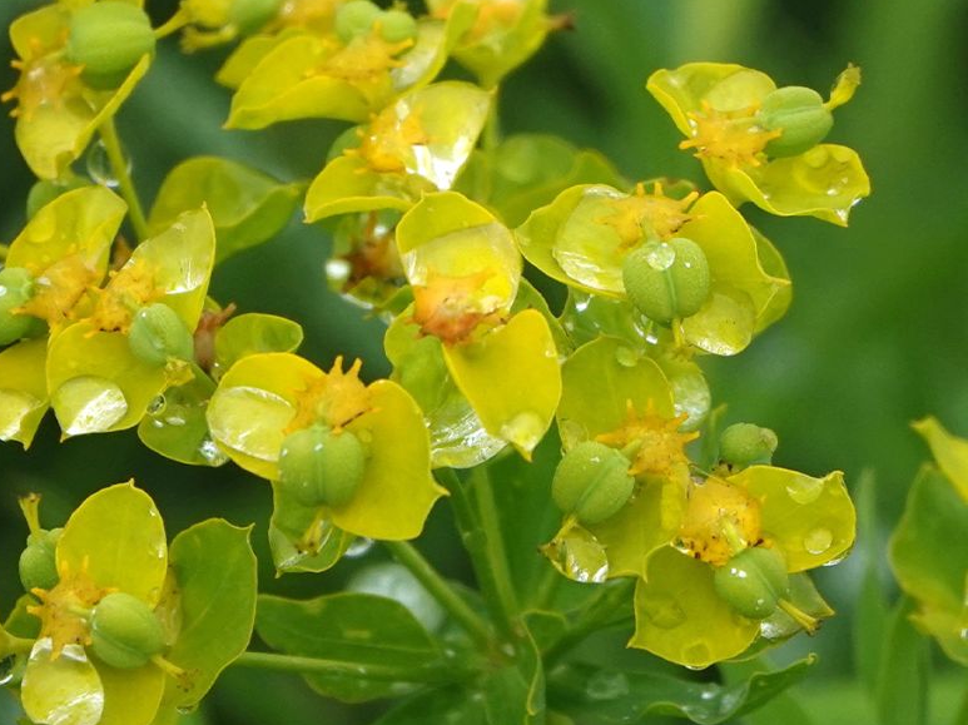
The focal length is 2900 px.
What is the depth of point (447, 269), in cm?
10.9
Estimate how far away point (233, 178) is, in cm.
12.2
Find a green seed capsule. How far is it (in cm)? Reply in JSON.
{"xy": [592, 482], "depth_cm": 10.8}
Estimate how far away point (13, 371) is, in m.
0.115
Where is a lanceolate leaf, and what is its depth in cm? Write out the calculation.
Position in the image: (666, 693)
Opposite edges: (551, 693), (813, 665)
Size in pixels = sqrt((813 - 551)^2 + (693 - 665)^2) = 263 px
Actual size ≈ 1.0 cm
Distance = focal length * actual size / size in pixels = 2900 * 1.0 / 263 = 11.0 cm
